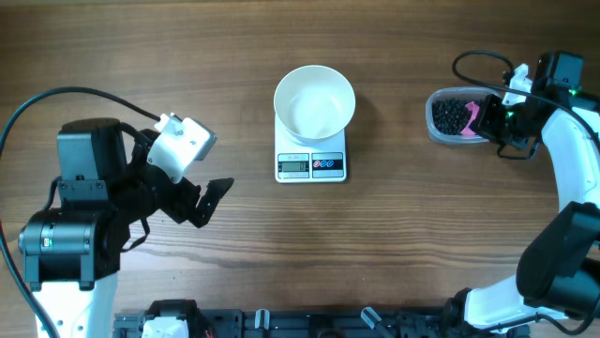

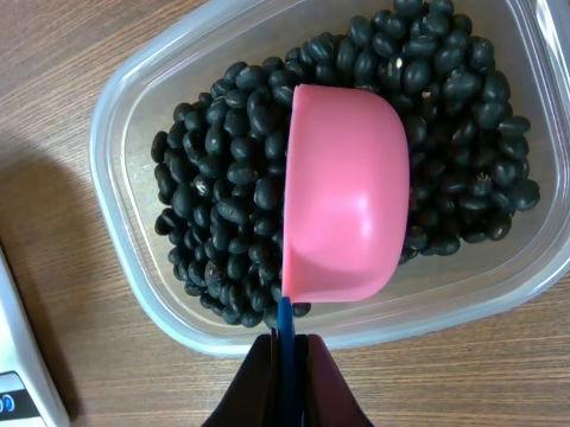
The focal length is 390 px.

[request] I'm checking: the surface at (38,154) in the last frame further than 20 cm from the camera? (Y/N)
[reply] Y
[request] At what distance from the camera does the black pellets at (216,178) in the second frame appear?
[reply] 13.5 cm
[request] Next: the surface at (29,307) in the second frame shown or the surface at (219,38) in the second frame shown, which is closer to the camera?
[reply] The surface at (219,38) in the second frame shown
